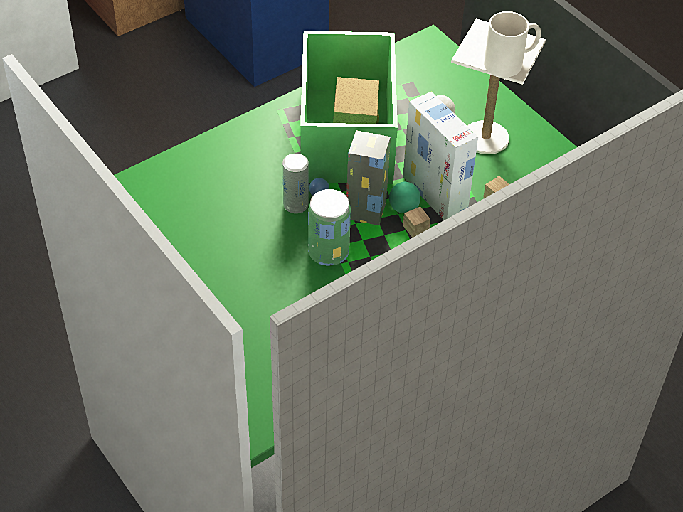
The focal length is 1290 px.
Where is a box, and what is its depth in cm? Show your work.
Location: (368, 176)
Edges: (347, 176), (387, 179)
Apparent size = √((387 − 347)² + (179 − 176)²) = 40 px
Actual size ≈ 8.1 cm
Depth = focal length × actual size / apparent size = 1290 × 8.1 / 40 = 261.2 cm
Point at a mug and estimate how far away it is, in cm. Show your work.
Location: (508, 43)
Edges: (508, 76), (517, 12)
Apparent size = √((517 − 508)² + (76 − 12)²) = 65 px
Actual size ≈ 12.8 cm
Depth = focal length × actual size / apparent size = 1290 × 12.8 / 65 = 254.0 cm
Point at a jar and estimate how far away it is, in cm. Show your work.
Location: (329, 227)
Edges: (329, 189), (329, 265)
Apparent size = 265 − 189 = 76 px
Actual size ≈ 16.1 cm
Depth = focal length × actual size / apparent size = 1290 × 16.1 / 76 = 273.3 cm
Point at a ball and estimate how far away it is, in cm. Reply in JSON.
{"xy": [318, 185], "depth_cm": 271.3}
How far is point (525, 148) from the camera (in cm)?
285.6
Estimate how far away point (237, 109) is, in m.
4.223
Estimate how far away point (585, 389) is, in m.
2.722
